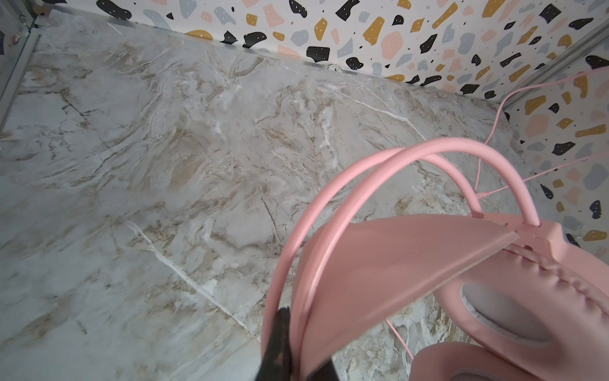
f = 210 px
| which farther pixel (132, 16) vs pixel (72, 129) | pixel (132, 16) |
| measured distance pixel (132, 16) to pixel (394, 356) | 713mm |
| foreground pick, pixel (160, 68) vs pixel (134, 288) | pixel (134, 288) |
| shallower of pixel (60, 314) and pixel (473, 113) | pixel (60, 314) |
| distance from camera to pixel (394, 356) | 320mm |
| true distance pixel (72, 129) to pixel (160, 68) | 162mm |
